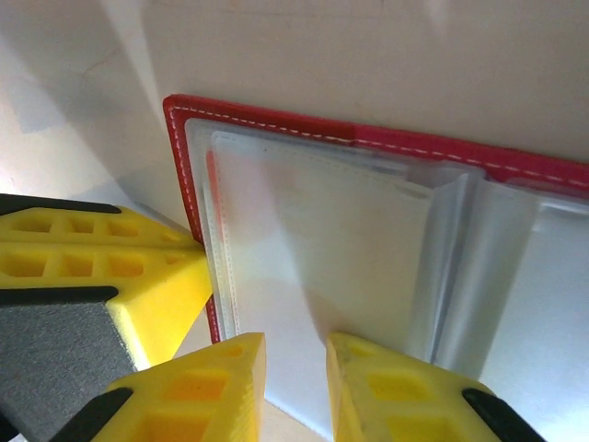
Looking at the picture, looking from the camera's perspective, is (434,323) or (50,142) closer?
(434,323)

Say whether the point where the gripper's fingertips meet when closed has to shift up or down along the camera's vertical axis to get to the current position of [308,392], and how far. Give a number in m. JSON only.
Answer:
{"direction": "down", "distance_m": 0.018}

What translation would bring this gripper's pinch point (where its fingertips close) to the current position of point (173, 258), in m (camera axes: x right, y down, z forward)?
(-0.038, -0.022, 0.017)

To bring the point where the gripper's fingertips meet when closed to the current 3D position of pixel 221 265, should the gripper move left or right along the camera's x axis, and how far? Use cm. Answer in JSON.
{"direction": "left", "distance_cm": 2.3}

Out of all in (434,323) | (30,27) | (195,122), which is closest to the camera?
(434,323)

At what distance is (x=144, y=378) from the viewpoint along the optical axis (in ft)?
0.220

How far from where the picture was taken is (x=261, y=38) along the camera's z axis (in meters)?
0.078

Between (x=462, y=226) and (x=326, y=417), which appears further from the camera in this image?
(x=326, y=417)

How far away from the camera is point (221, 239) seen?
10.4cm

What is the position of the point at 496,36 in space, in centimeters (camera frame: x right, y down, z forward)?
(3.0, -2.7, 5.3)

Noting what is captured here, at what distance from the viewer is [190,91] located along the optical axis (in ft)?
0.322

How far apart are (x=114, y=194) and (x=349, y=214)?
12.1cm

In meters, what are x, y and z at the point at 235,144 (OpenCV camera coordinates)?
(-0.013, -0.018, 0.084)

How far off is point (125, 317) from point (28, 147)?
162mm

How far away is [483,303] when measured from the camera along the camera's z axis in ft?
0.212

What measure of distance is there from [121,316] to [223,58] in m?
0.068

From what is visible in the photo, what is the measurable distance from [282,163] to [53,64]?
0.121m

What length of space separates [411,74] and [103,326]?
0.089 meters

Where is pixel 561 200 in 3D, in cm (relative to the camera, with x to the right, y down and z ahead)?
(3.9, -0.3, 5.2)

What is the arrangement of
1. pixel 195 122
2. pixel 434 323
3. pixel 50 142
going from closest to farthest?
1. pixel 434 323
2. pixel 195 122
3. pixel 50 142

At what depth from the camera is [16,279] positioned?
8.6 centimetres

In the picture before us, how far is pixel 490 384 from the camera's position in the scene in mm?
70

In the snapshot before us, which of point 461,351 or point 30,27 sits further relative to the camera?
point 30,27

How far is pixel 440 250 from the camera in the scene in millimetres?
65

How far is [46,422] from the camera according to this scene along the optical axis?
0.096m

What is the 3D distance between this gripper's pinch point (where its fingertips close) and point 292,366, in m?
0.017
